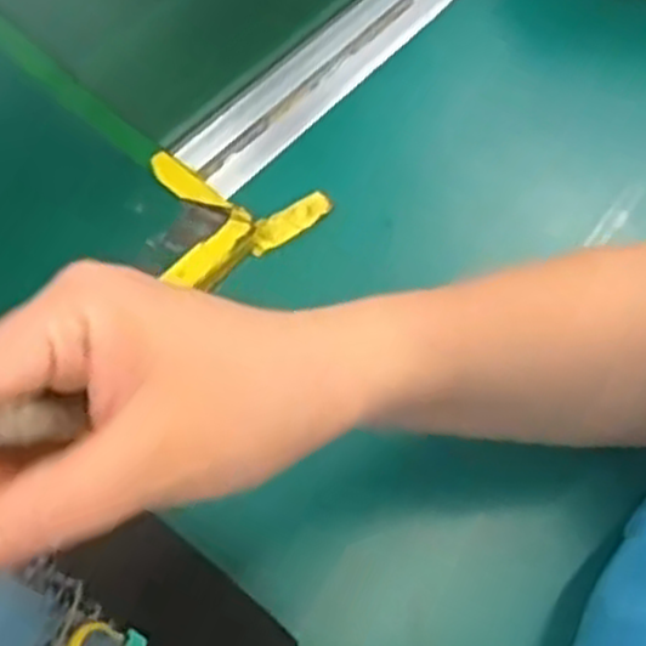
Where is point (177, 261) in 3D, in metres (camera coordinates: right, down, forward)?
(-0.071, -0.032, 0.481)

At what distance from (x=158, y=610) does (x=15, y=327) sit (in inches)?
7.70

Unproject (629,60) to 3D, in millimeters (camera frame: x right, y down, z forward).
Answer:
(205, -176, 619)

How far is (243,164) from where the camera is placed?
1.788ft

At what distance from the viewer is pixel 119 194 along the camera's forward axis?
1.621 feet

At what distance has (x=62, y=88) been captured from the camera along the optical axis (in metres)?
0.516

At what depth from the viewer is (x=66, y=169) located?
0.510 meters

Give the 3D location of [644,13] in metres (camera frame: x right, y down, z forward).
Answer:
(0.210, -0.202, 0.600)

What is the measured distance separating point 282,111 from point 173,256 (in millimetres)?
121

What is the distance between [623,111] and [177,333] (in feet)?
1.557

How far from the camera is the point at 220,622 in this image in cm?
42.8

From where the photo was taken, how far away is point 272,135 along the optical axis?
547 mm

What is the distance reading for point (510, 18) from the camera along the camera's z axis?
1.981ft

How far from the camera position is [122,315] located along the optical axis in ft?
0.885

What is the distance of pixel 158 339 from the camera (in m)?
0.270

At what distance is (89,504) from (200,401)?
0.039 m
